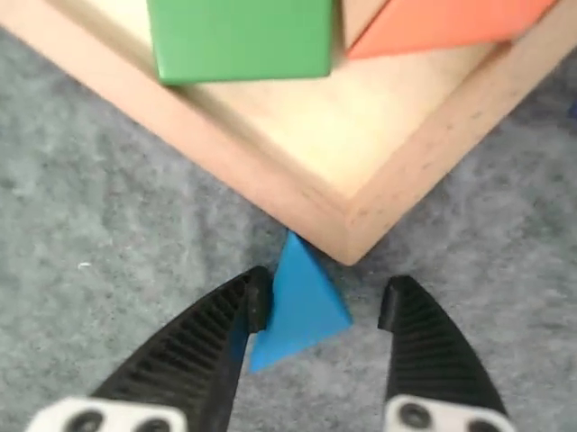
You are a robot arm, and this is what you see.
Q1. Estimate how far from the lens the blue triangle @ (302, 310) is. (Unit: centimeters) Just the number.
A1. 11.0

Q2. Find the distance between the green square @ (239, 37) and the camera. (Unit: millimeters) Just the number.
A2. 78

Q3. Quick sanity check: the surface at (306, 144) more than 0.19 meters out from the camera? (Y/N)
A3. N

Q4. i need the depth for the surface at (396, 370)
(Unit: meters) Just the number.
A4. 0.086

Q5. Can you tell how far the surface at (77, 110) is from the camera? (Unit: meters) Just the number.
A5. 0.095

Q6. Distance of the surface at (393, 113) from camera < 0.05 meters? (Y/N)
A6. N

